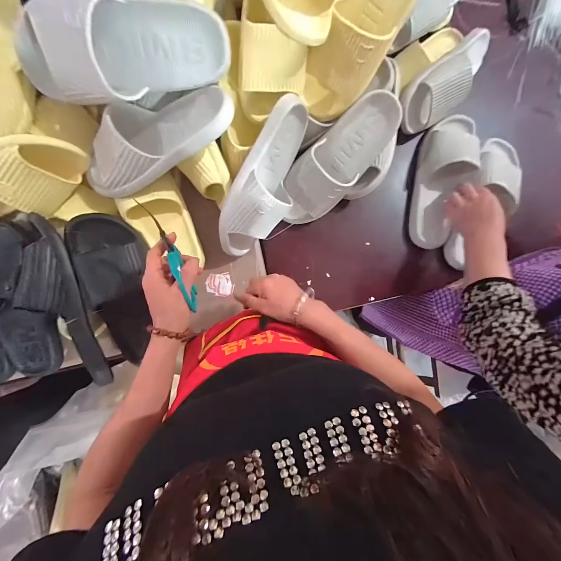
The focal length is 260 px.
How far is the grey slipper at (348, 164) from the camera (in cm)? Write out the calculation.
Edge pixels: (400, 104), (284, 221)
Real span across the line of sight ≈ 30.2 cm
Apparent span = √((400 - 284)² + (221 - 104)²) = 165 px
Depth = focal length · real span / apparent span = 260 · 30.2 / 165 = 47.6 cm
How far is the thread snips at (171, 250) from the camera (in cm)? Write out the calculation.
Edge pixels: (141, 203), (195, 312)
Real span across the line of sight ≈ 15.8 cm
Apparent span = √((195 - 141)² + (312 - 203)²) = 122 px
Depth = focal length · real span / apparent span = 260 · 15.8 / 122 = 33.7 cm
